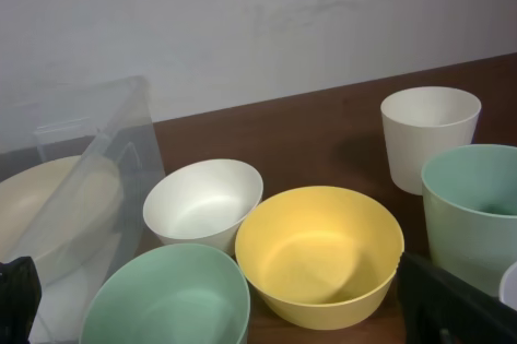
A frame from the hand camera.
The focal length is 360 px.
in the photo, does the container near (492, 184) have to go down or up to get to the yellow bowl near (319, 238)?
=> down
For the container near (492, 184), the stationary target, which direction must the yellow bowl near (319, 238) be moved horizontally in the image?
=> right
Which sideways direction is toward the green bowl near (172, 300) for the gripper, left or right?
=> left
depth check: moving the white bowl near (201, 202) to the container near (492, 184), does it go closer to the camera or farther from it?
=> closer
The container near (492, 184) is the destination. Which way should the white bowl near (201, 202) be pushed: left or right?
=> right
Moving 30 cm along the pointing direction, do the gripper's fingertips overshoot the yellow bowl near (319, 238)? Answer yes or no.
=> Yes
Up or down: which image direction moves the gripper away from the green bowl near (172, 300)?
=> up
